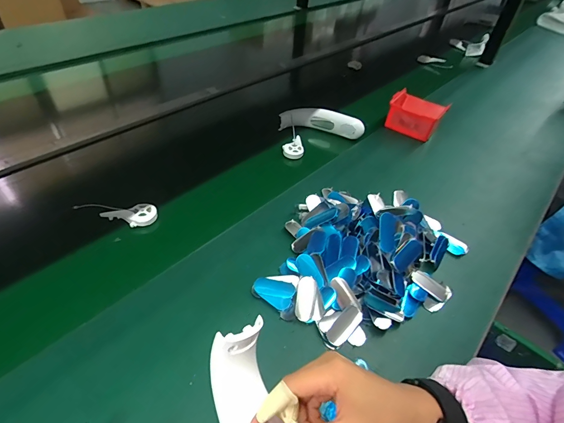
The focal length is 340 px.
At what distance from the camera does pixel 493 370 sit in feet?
1.104

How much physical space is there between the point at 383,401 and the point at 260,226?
36.1 cm

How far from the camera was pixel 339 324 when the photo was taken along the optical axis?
442mm

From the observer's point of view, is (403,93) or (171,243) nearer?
(171,243)

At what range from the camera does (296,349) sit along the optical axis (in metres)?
0.431

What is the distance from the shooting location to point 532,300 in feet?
3.763

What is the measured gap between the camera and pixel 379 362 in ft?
1.390

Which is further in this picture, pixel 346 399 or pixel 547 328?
pixel 547 328

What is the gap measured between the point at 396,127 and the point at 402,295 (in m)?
0.482

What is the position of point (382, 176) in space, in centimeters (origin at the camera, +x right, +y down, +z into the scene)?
(23.5, -8.1, 78.9)

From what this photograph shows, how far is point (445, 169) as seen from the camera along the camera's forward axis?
0.772 metres

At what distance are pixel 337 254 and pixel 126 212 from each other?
0.355 m

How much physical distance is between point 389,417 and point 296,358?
0.180 meters

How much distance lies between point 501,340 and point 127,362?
649mm

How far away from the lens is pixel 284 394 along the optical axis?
257 mm

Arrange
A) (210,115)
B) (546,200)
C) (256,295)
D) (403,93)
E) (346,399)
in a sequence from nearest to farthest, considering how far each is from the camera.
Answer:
(346,399)
(256,295)
(546,200)
(403,93)
(210,115)

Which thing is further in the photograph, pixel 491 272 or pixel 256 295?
pixel 491 272

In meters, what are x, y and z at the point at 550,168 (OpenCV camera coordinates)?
(0.599, -0.097, 0.755)

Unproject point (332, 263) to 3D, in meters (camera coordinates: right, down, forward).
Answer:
(0.072, 0.074, 0.479)

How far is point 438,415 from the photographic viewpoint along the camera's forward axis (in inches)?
11.07

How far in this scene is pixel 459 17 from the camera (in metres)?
1.835

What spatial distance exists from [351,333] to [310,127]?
0.521 meters

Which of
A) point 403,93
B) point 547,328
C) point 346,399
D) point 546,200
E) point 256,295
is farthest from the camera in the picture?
point 547,328
